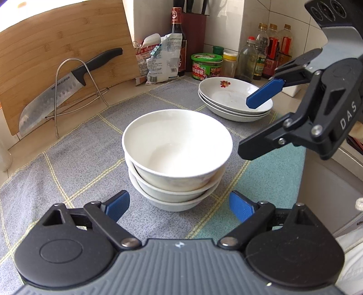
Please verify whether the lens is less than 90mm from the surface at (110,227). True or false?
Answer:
True.
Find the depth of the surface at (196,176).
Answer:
Looks like 131mm.
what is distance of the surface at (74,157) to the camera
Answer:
Around 267mm.
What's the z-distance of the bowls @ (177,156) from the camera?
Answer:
Roughly 216mm.
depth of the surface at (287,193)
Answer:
About 229mm from the camera.
